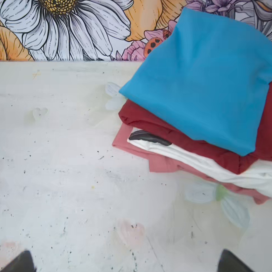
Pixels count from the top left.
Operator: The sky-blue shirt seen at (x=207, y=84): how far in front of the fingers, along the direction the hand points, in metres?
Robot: roughly 0.199 m
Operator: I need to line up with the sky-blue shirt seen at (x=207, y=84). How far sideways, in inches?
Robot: 4.5 in right
